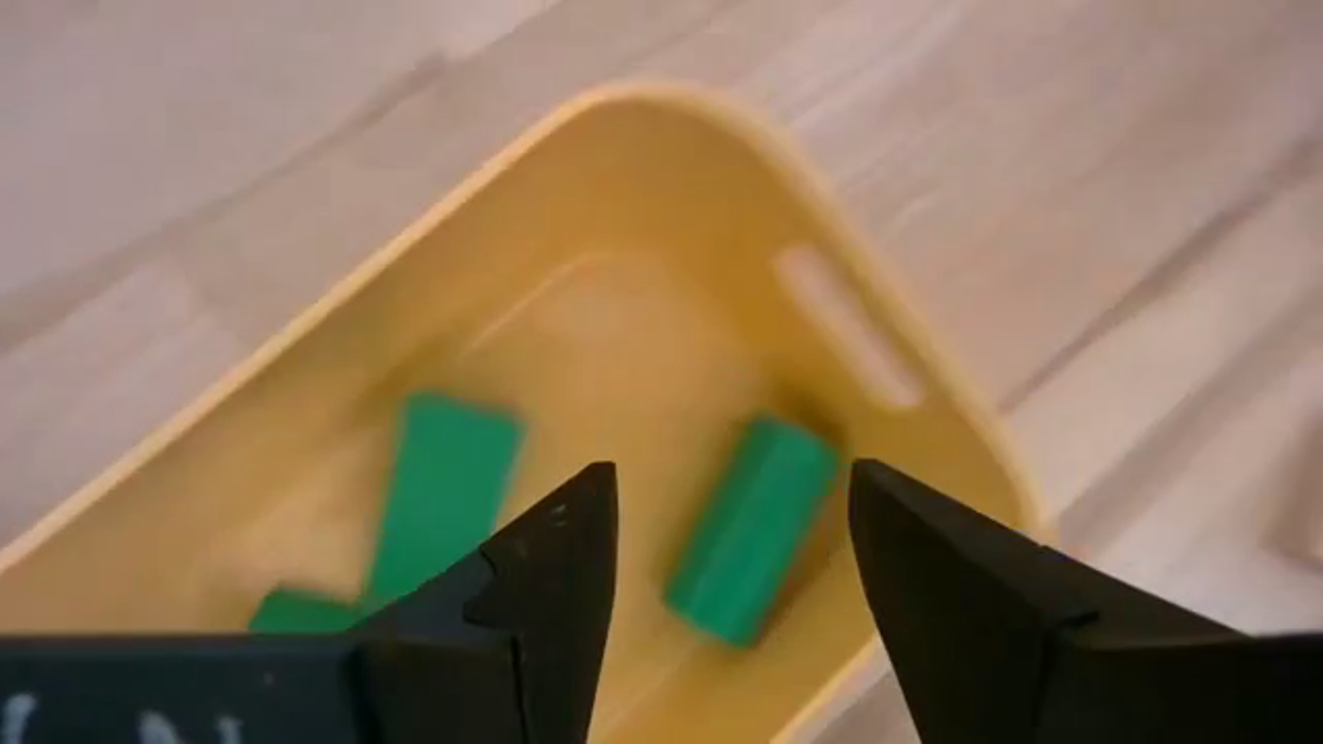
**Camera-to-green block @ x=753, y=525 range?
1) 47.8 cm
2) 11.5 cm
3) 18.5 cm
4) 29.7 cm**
3)

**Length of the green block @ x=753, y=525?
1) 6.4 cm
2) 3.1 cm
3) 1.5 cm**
1)

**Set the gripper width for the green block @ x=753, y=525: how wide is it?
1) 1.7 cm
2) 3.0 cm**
2)

